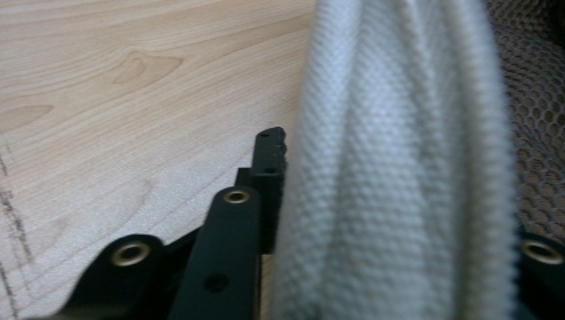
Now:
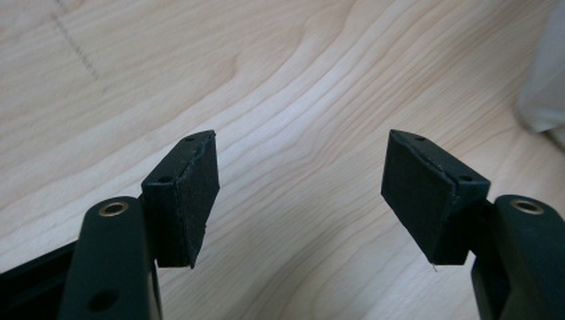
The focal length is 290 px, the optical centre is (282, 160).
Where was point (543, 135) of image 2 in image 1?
out of view
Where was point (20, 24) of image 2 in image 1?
out of view
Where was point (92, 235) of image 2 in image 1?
on the gripper
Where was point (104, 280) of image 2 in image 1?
on the gripper
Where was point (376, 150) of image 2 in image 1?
out of view
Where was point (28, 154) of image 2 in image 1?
out of view
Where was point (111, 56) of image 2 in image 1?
out of view
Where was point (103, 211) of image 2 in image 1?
on the gripper
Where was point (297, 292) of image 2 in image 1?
out of view
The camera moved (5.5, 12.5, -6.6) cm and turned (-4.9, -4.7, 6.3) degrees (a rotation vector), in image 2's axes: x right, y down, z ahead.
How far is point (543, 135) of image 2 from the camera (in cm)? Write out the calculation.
In image 1: out of view, so can't triangulate
Estimated depth ~ 16.5 cm
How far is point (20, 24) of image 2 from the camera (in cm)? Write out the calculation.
In image 1: out of view, so can't triangulate
Estimated depth ~ 16.9 cm
